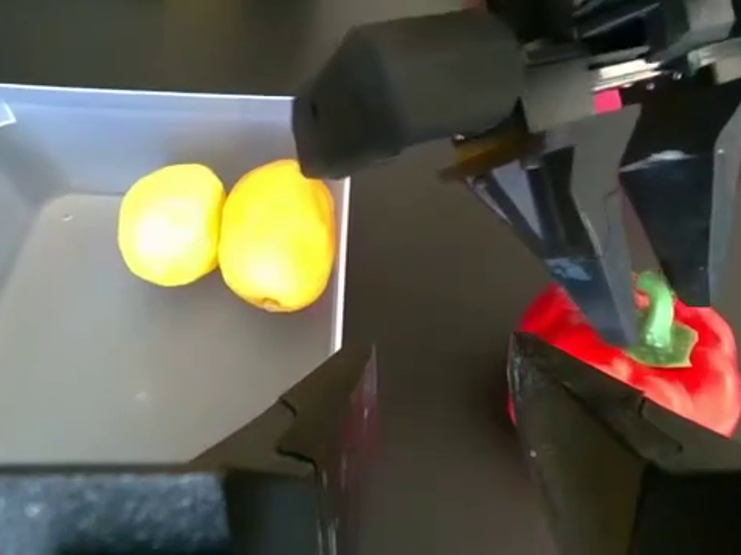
the lemon @ (172, 200) or the red pepper nearer to camera
red pepper
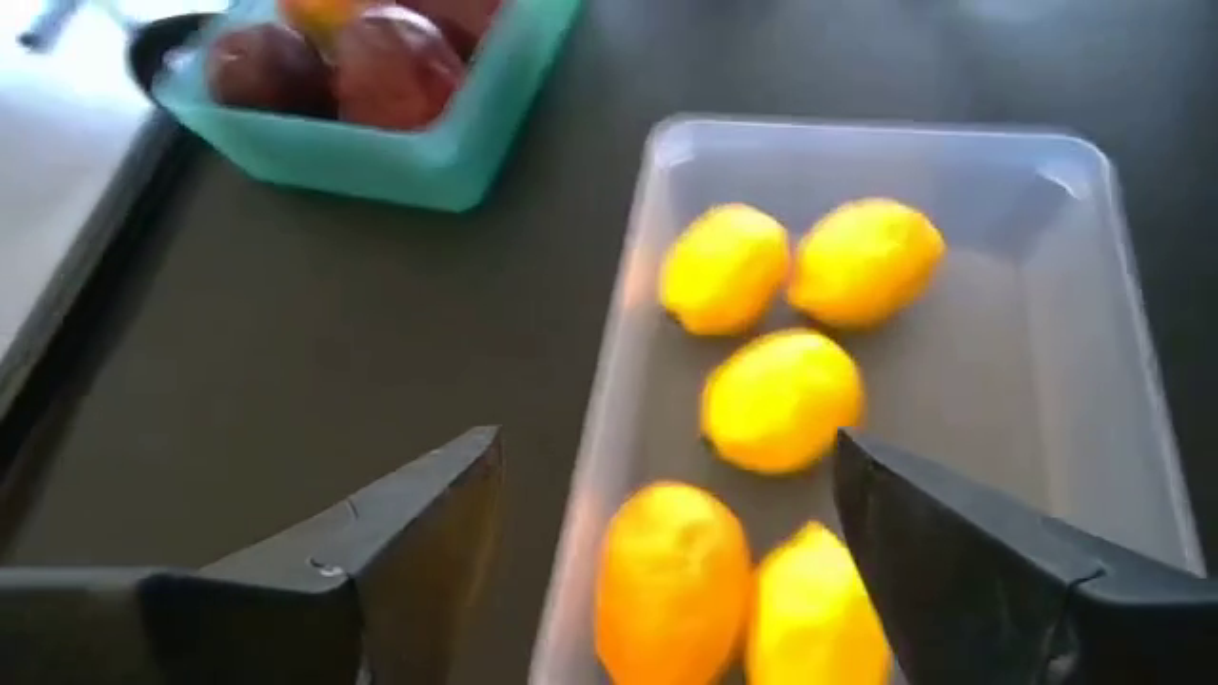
the yellow lemon @ (726, 267) or the teal tray nearer to camera
yellow lemon
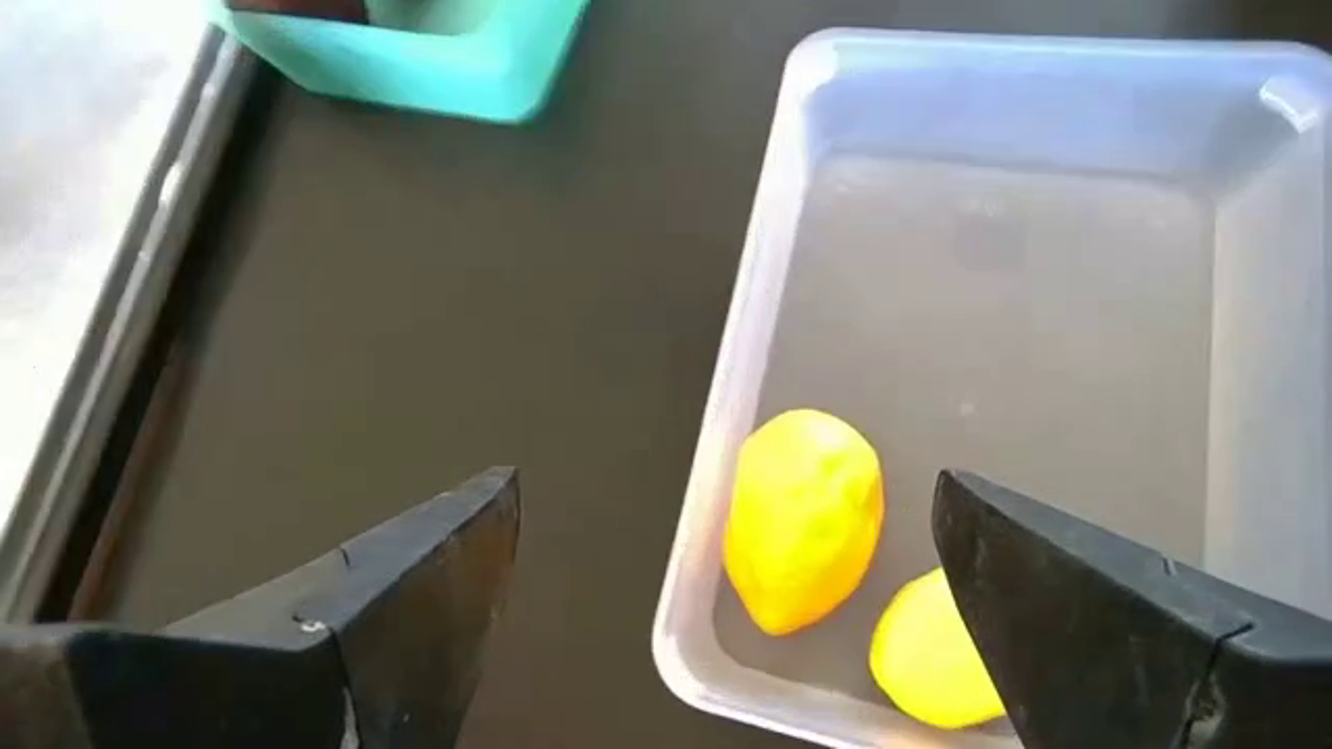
the yellow lemon @ (806, 498) or the teal tray nearer to camera
yellow lemon
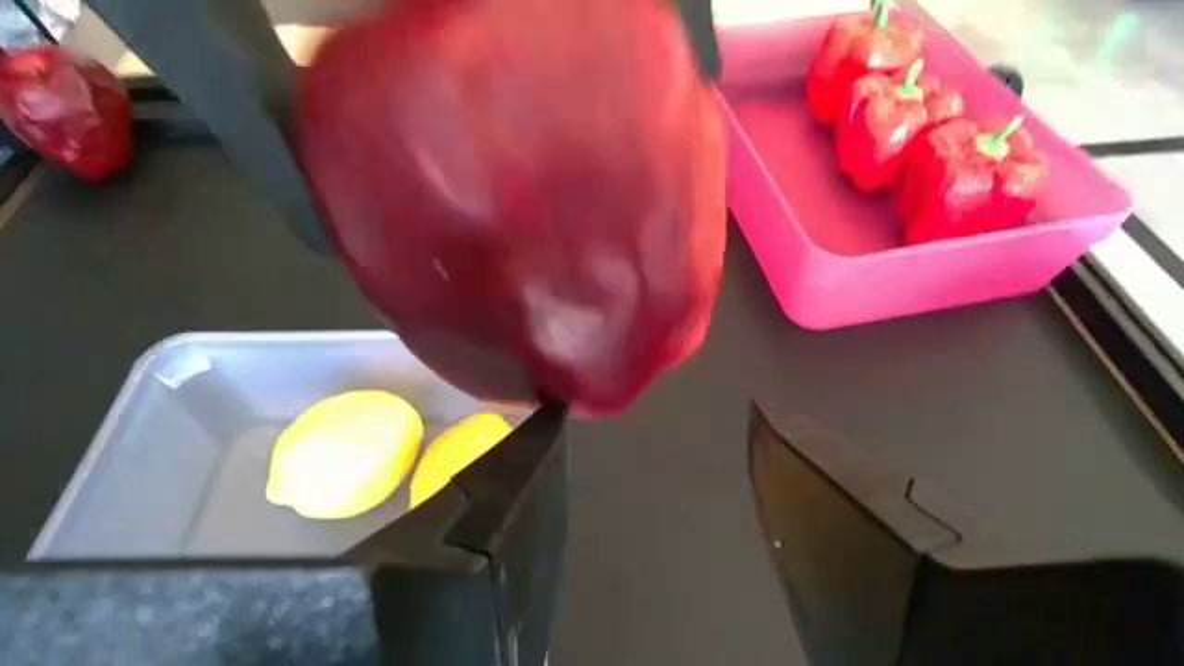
the lemon @ (346, 446) or the red pepper @ (901, 102) nearer to camera
lemon
